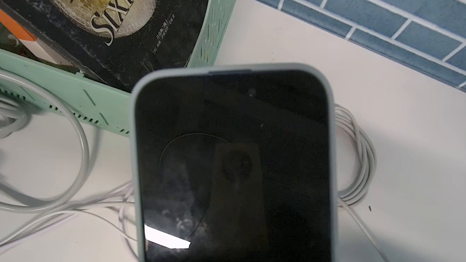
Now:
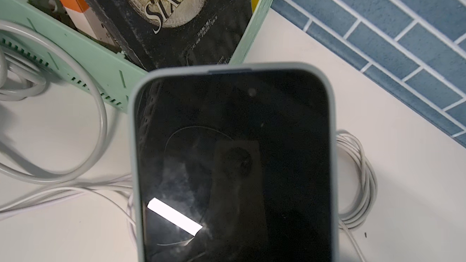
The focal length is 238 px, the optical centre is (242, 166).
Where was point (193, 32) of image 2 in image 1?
[151, 36]
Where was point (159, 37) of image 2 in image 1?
[113, 49]
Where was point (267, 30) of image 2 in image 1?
[239, 17]
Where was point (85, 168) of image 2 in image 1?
[74, 190]
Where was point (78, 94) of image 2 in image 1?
[58, 120]
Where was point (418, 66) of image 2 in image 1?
[406, 19]
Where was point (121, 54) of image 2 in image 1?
[80, 73]
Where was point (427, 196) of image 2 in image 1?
[435, 156]
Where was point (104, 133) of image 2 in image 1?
[86, 153]
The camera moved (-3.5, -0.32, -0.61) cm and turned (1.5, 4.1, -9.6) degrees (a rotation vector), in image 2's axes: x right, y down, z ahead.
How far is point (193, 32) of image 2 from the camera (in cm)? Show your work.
Match in image 1: (151, 36)
Lens distortion: small, but non-square pixels can throw off triangulation
Depth ~ 22.9 cm
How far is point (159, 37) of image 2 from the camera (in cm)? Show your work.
Match in image 1: (113, 49)
Lens distortion: small, but non-square pixels can throw off triangulation
Depth ~ 20.0 cm
